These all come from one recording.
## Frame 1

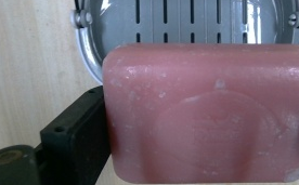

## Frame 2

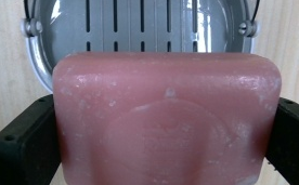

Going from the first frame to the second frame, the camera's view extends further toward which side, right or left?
Right.

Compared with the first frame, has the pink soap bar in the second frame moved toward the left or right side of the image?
Left.

